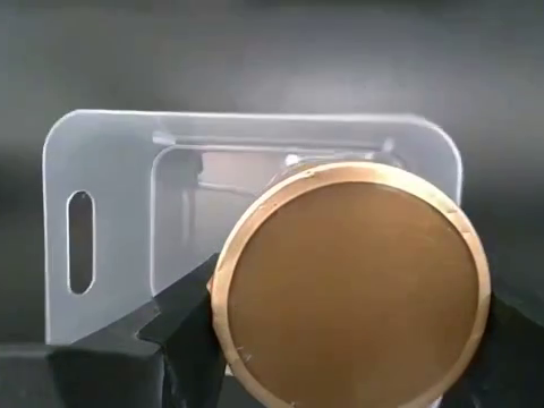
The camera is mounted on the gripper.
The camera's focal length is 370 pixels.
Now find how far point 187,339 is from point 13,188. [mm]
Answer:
Approx. 282 mm
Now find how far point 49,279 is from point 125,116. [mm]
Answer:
Approx. 98 mm
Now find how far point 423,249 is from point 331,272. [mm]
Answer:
Approx. 20 mm
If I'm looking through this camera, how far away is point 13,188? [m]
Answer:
Approx. 0.289 m
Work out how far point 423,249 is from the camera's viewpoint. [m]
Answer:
Approx. 0.076 m
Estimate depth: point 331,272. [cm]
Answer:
Approx. 7.8 cm
